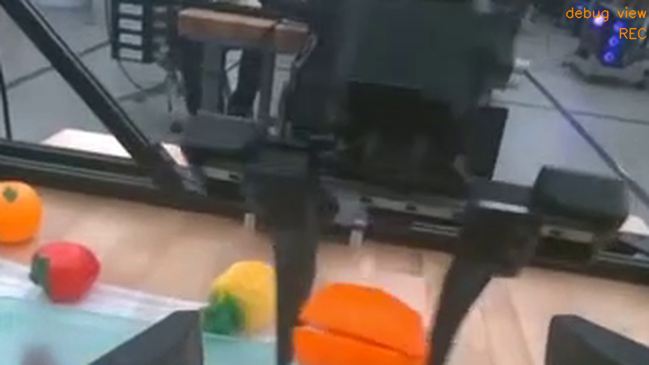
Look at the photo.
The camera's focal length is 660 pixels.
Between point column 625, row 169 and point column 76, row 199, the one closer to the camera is point column 76, row 199.
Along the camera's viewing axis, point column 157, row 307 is 0.494 m out.
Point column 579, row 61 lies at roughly 5.571 m from the camera.
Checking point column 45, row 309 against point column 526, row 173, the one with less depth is point column 45, row 309.
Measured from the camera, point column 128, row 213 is 0.646 m away.
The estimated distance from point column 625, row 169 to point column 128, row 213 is 3.742 m.
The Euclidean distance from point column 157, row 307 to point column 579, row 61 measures 5.644 m.
